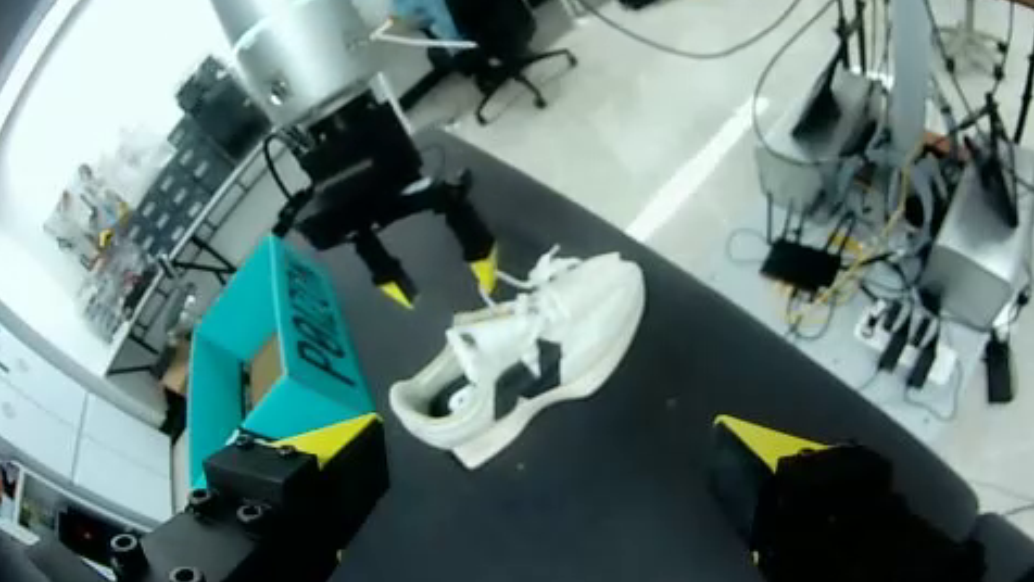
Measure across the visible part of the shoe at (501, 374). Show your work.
True span ≈ 27.0 cm
Endpoints: (425, 440), (631, 263)
Span in the image = √((631 - 425)² + (440 - 263)²) = 272 px
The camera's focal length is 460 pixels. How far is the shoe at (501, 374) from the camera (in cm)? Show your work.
Depth = focal length × true span / span in the image = 460 × 27.0 / 272 = 45.7 cm
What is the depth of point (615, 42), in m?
2.478
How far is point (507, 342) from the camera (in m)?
0.423
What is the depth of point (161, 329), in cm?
254.7
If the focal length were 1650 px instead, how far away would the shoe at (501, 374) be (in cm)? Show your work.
Depth = focal length × true span / span in the image = 1650 × 27.0 / 272 = 163.8 cm
